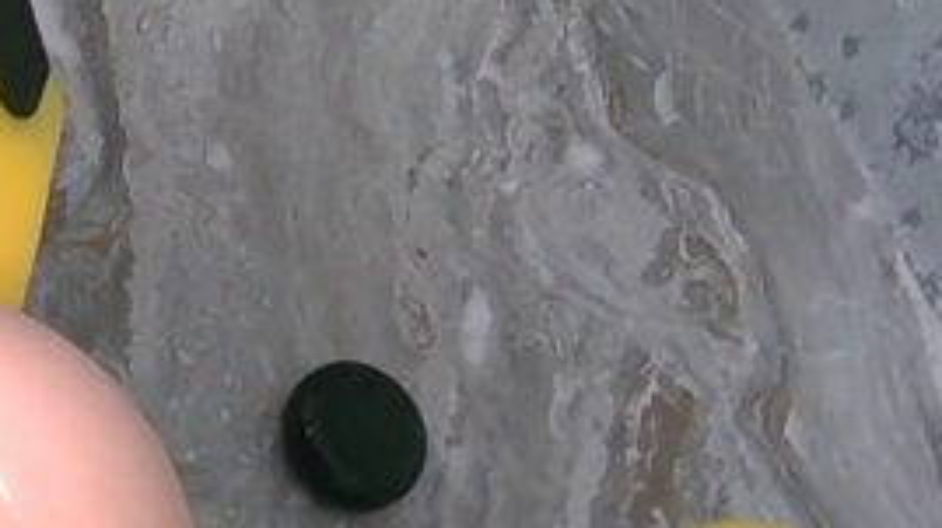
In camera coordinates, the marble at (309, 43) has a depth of 0.555 m.
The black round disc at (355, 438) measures 0.049 m across.
